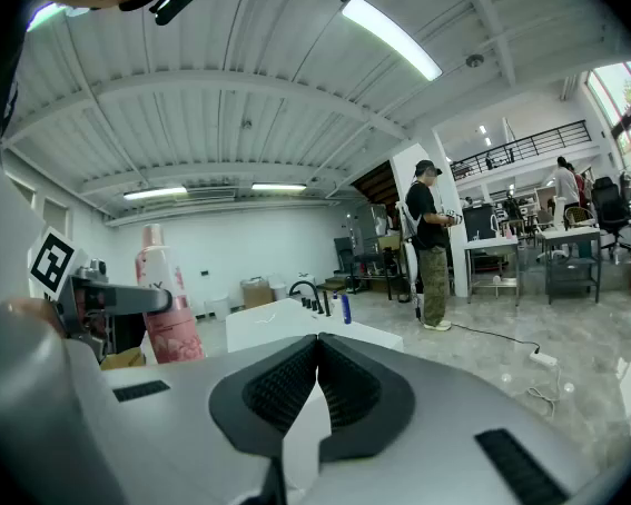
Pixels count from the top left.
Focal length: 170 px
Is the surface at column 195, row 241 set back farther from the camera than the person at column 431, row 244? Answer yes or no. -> yes
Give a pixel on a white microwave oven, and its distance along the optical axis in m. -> not in view
